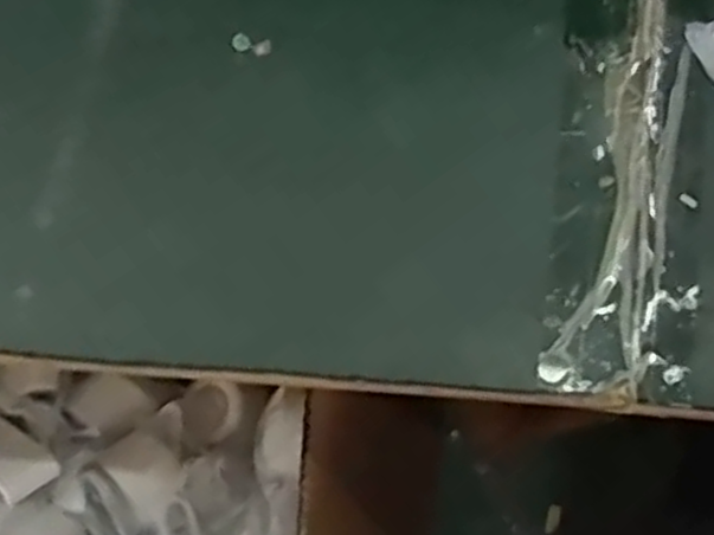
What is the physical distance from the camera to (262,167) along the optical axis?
562 mm

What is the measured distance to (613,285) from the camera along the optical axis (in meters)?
0.428

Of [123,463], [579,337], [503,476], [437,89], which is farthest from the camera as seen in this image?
[503,476]

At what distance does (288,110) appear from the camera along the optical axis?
548 mm

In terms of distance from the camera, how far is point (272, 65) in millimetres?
537

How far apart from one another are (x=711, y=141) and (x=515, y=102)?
0.394 ft

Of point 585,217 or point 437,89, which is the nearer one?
point 585,217

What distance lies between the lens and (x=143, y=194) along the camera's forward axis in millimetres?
567

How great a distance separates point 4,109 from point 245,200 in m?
0.137

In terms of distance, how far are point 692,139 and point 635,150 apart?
3.0 centimetres

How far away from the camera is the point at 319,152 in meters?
0.554

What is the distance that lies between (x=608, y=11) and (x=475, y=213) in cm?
14.6

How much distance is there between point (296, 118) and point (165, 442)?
287 millimetres

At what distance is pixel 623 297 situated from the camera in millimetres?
424

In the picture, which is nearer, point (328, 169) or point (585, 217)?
point (585, 217)

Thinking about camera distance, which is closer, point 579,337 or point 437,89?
point 579,337

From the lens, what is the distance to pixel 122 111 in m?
0.553

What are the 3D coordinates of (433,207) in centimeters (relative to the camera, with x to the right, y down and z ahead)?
(4.9, -3.7, 54.8)

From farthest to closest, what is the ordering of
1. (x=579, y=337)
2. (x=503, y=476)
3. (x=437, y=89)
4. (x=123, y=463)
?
1. (x=503, y=476)
2. (x=123, y=463)
3. (x=437, y=89)
4. (x=579, y=337)

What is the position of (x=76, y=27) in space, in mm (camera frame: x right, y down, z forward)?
(-153, -138, 544)

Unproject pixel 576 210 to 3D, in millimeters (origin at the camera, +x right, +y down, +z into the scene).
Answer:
(112, -29, 443)

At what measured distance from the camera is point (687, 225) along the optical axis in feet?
1.394

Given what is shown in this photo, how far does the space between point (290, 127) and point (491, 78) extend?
0.127m
